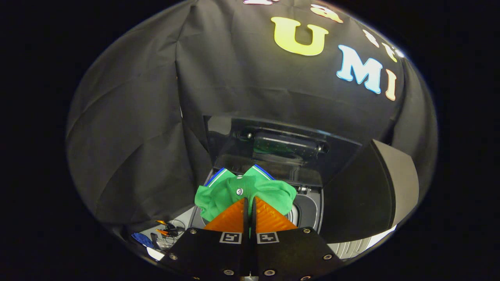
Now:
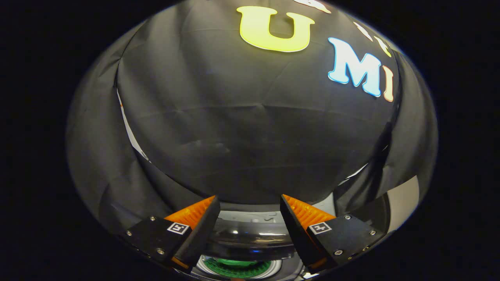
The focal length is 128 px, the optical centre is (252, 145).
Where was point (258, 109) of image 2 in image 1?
[284, 93]
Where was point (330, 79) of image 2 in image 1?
[338, 77]
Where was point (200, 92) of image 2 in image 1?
[244, 76]
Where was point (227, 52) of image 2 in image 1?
[266, 51]
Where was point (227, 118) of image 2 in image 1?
[262, 96]
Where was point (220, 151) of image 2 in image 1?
[252, 122]
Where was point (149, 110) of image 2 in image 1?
[202, 84]
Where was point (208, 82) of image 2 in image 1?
[251, 70]
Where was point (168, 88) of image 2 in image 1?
[221, 70]
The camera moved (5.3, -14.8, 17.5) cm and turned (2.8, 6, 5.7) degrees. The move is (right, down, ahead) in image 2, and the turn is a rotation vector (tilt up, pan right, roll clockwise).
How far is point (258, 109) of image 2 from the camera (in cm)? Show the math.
Match in image 1: (284, 93)
Lens distortion: too large to triangulate
Estimated depth ≈ 49.4 cm
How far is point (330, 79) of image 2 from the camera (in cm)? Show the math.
Match in image 1: (338, 77)
Lens distortion: too large to triangulate
Estimated depth ≈ 41.0 cm
